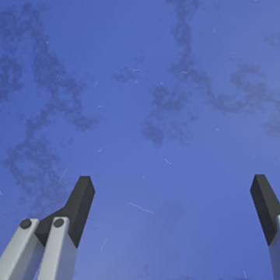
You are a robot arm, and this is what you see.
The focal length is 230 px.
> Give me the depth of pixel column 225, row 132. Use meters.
0.170
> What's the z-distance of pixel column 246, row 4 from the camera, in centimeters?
16.2
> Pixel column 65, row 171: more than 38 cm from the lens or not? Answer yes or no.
no
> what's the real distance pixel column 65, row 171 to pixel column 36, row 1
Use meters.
0.137
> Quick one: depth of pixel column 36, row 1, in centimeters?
20.1
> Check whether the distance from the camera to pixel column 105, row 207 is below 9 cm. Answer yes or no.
no
